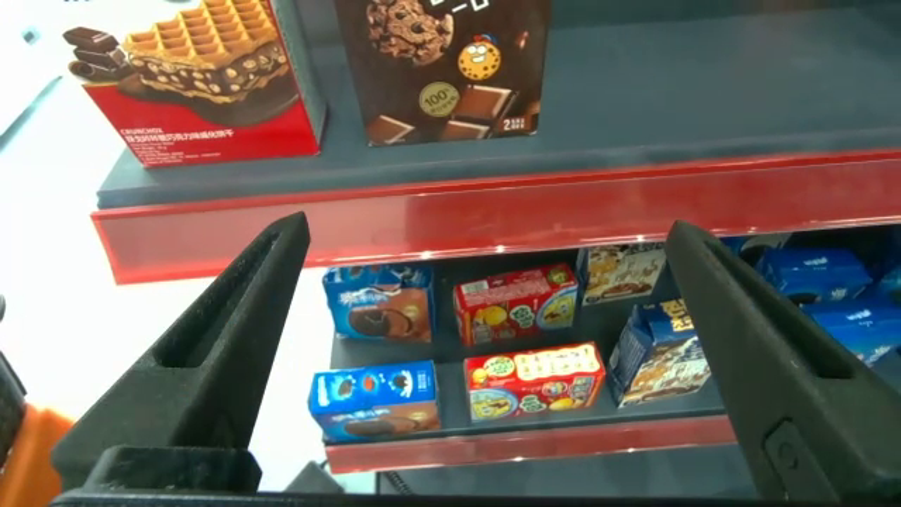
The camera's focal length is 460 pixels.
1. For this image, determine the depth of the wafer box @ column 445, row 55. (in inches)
7.4 inches
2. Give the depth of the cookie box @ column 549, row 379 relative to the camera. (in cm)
45.5 centimeters
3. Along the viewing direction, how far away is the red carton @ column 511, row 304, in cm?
52.2 centimeters
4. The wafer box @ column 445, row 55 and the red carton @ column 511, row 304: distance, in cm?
36.9 centimeters
